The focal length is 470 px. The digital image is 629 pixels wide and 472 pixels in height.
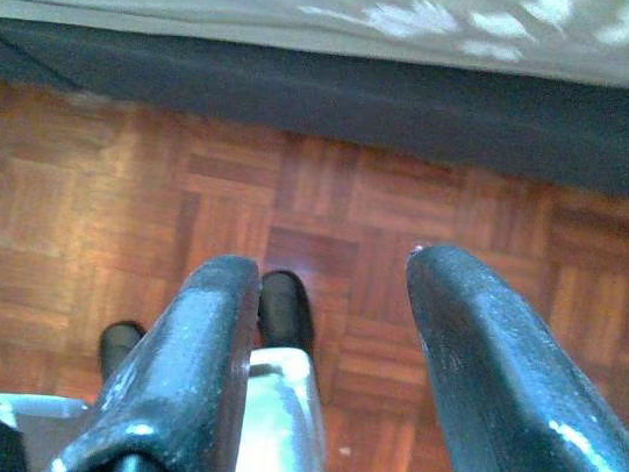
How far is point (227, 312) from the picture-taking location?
71mm

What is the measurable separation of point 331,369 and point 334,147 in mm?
327

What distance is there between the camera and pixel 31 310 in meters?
0.69

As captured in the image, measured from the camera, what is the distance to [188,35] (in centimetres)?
39.6

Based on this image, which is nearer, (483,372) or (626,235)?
(483,372)

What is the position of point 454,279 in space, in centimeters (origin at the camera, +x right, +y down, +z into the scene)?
(2.4, 0.8, 8.1)

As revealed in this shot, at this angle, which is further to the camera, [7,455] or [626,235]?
[626,235]

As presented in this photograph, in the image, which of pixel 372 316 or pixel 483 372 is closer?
pixel 483 372

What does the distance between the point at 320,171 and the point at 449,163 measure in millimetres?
189

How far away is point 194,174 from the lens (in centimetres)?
68.2

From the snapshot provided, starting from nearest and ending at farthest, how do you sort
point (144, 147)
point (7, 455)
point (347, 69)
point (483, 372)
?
point (483, 372)
point (7, 455)
point (347, 69)
point (144, 147)

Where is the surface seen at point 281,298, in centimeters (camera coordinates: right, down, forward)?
(-4.7, 8.7, 65.5)

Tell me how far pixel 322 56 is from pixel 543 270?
487 mm

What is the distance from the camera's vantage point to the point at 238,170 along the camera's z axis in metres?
0.68

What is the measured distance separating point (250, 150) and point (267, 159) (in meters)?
0.03

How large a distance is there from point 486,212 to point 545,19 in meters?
0.43

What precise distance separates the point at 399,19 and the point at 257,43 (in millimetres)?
126

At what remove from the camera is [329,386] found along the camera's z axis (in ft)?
2.27

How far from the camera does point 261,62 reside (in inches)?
16.34

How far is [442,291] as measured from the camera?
8.3 centimetres

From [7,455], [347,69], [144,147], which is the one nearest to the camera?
[7,455]

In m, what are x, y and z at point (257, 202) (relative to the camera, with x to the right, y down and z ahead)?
(-0.084, -0.049, 0.684)

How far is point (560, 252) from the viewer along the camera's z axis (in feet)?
2.26
